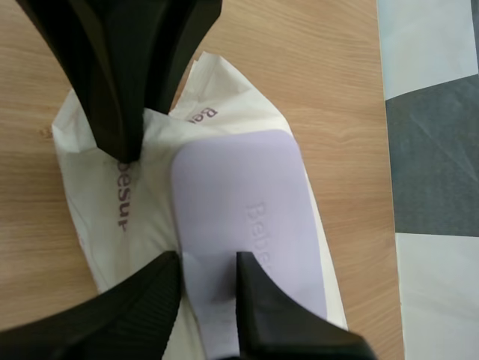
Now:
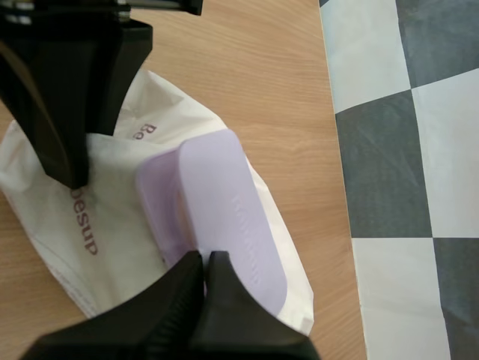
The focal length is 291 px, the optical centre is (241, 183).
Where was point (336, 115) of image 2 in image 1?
[386, 101]
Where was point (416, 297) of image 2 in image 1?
[467, 300]
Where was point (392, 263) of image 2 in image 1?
[441, 262]
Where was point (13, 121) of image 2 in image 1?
[71, 91]
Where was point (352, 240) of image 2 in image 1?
[395, 235]
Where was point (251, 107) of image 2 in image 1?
[301, 89]
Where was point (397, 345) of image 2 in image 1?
[441, 349]
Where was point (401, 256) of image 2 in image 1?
[452, 256]
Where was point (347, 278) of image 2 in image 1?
[389, 274]
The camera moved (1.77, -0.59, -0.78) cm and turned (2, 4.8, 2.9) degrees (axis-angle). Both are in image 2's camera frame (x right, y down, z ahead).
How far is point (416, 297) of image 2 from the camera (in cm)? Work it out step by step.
In image 1: (467, 300)
Lens distortion: small
With the camera's turn undone = (467, 300) rotated by (-2, -4.8, -2.9) degrees = (438, 294)
Disparity in x = 438 - 416 = 22 px
Pixels from centre = 438 - 241 = 197 px
Depth = (focal length * move right - pixels from centre * move ahead) / disparity = (291 * 1.77 - 197 * (-0.78)) / 22 = (515.07 - (-153.66)) / 22 = 668.73 / 22 = 30.4 cm
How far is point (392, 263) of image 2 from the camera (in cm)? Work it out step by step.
In image 1: (441, 262)
Lens distortion: small
With the camera's turn undone = (441, 262) rotated by (-2, -4.8, -2.9) degrees = (412, 259)
Disparity in x = 412 - 392 = 20 px
Pixels from centre = 412 - 241 = 171 px
Depth = (focal length * move right - pixels from centre * move ahead) / disparity = (291 * 1.77 - 171 * (-0.78)) / 20 = (515.07 - (-133.38)) / 20 = 648.45 / 20 = 32.4 cm
